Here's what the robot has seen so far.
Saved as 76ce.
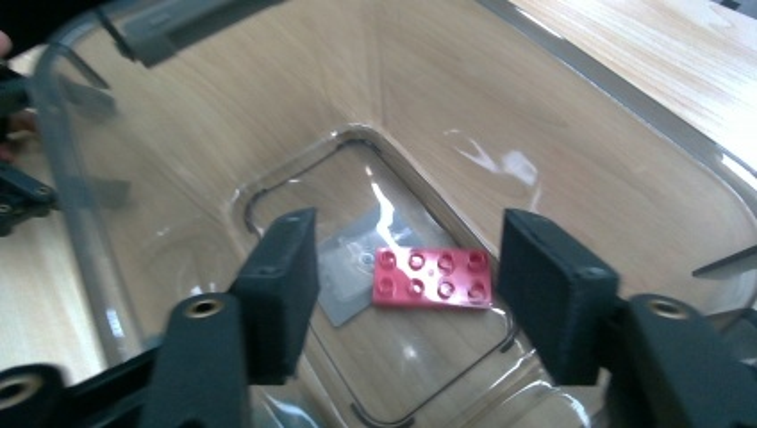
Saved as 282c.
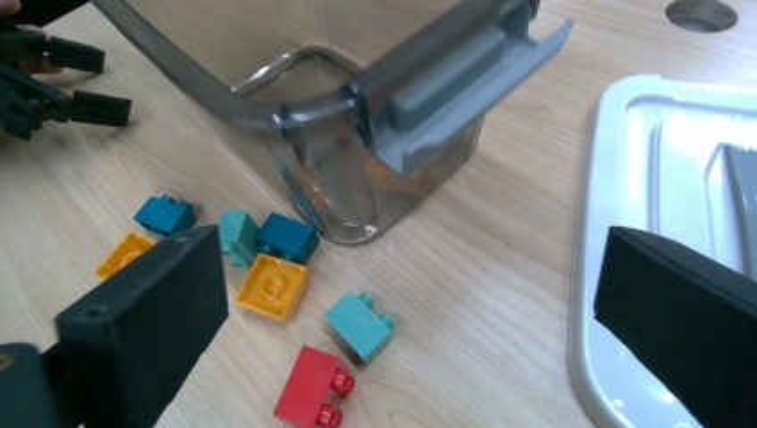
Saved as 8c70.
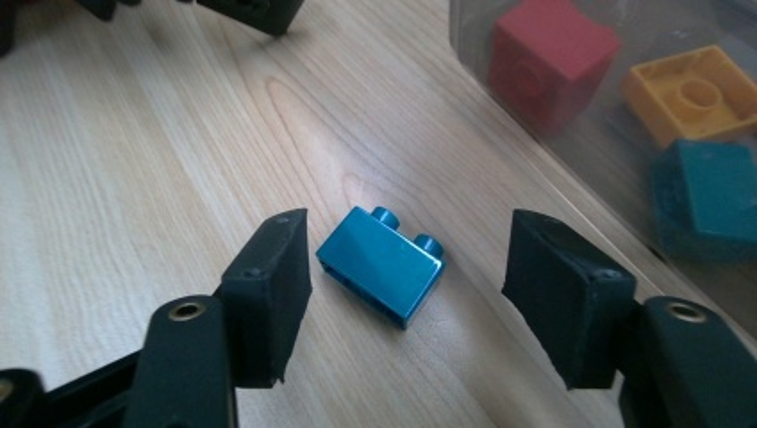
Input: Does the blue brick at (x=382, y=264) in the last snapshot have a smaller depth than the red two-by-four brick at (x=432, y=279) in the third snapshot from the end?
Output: yes
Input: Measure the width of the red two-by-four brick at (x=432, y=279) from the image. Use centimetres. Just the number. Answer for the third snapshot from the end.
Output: 3.1
